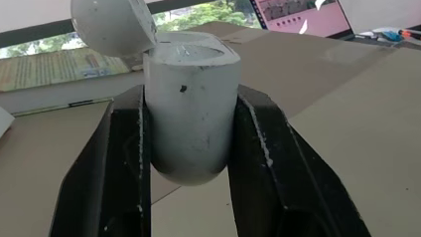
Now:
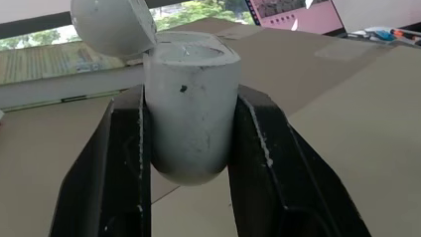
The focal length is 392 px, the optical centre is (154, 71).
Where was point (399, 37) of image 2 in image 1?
[407, 37]
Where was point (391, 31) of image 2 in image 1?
[399, 31]
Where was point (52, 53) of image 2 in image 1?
[60, 59]
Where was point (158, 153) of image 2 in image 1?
on the gripper
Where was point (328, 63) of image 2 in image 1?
[330, 66]
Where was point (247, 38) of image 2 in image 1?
[252, 41]
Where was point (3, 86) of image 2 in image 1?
[13, 91]
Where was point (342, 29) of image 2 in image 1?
[349, 30]
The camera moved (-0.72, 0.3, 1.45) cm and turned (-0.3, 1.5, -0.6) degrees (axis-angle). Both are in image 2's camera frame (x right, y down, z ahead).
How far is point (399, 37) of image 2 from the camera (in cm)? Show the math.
Same point in image 1: (407, 37)
Lens distortion: too large to triangulate
Depth by eye ≈ 107.9 cm
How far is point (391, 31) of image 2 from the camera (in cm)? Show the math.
Same point in image 1: (399, 31)
Lens distortion: too large to triangulate
Depth by eye ≈ 113.4 cm
